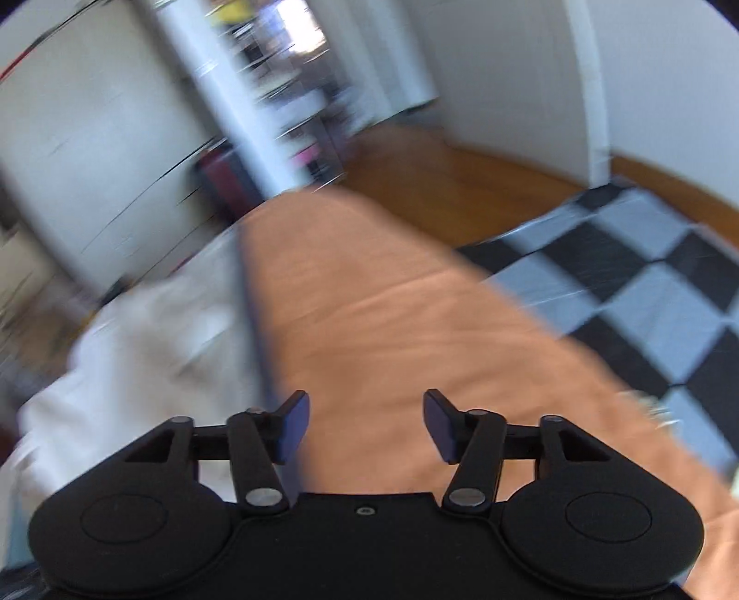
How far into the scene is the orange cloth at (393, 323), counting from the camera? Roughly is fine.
Roughly 290 millimeters.

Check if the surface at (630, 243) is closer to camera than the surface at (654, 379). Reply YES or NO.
NO.

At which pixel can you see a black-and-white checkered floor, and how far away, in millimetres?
(646, 285), 636 millimeters

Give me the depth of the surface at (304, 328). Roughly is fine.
Roughly 315 millimeters.

